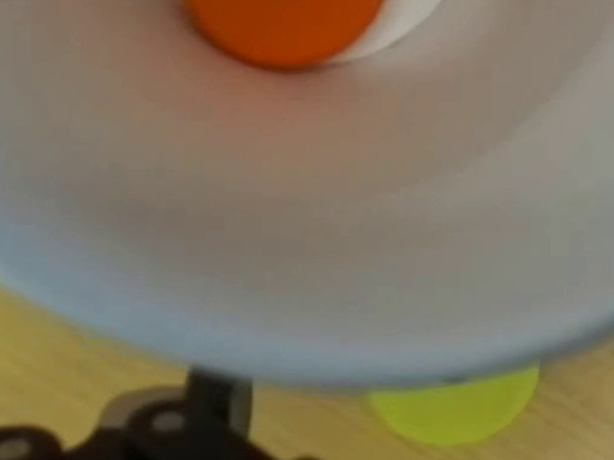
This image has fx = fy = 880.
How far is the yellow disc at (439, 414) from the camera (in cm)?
17.2
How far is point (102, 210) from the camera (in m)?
0.073
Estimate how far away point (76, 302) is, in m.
0.063
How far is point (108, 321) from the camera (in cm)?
6.4
